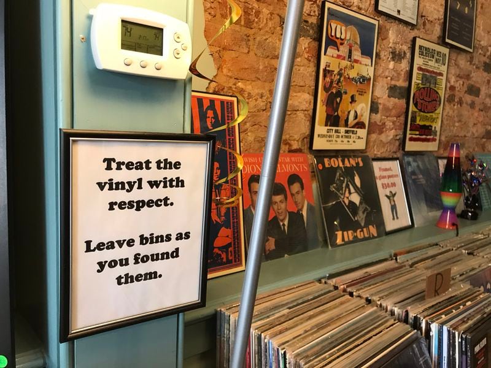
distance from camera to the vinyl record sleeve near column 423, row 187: 269 centimetres
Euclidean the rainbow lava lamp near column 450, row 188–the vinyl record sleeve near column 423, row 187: 13 centimetres
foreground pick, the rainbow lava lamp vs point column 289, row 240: Point column 289, row 240
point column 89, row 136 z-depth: 128 centimetres
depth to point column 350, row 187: 231 centimetres
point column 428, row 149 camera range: 280 centimetres
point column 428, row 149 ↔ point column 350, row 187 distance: 68 centimetres
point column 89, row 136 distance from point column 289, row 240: 97 centimetres
